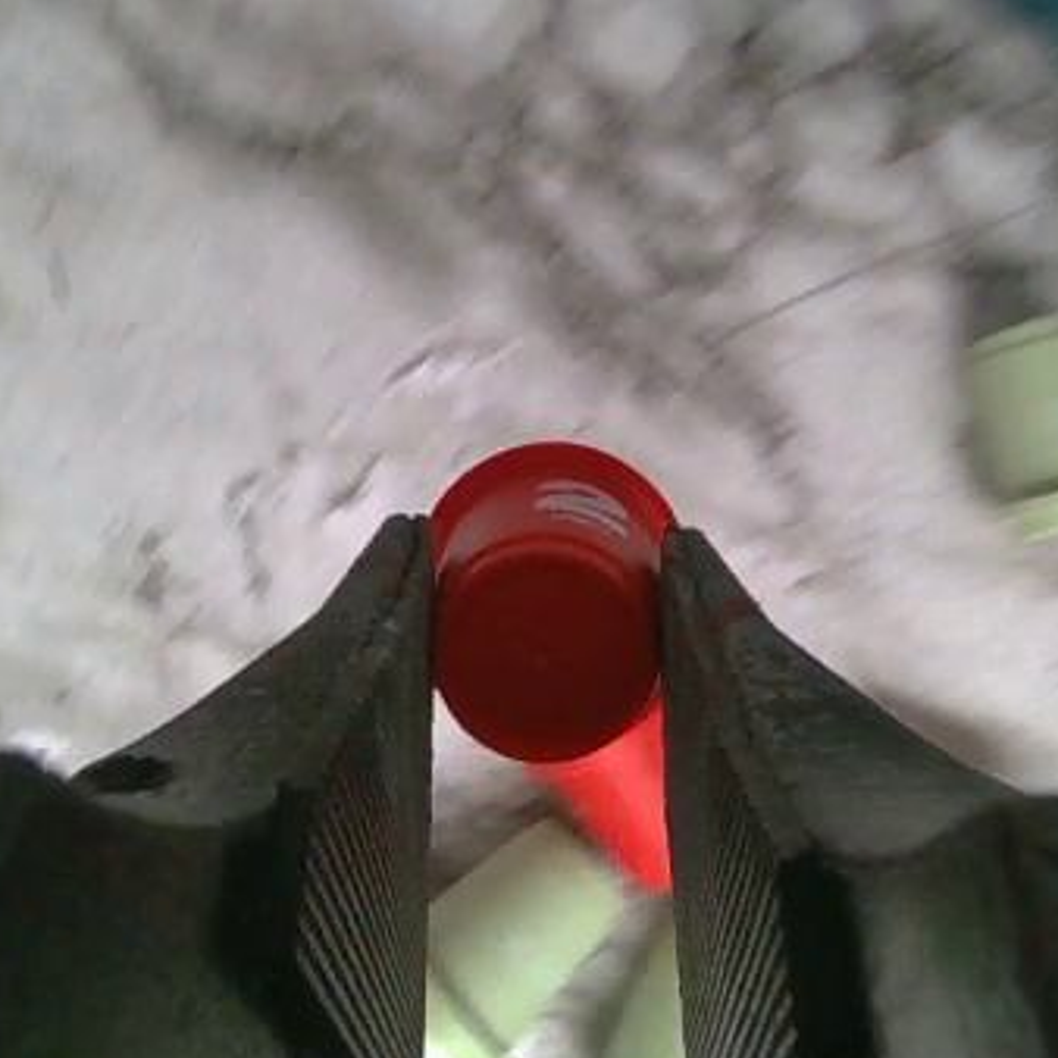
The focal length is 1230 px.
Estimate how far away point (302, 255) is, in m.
0.251
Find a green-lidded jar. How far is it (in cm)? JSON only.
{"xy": [533, 912], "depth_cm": 23.0}
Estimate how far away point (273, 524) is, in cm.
24.9
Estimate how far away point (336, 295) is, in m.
0.252
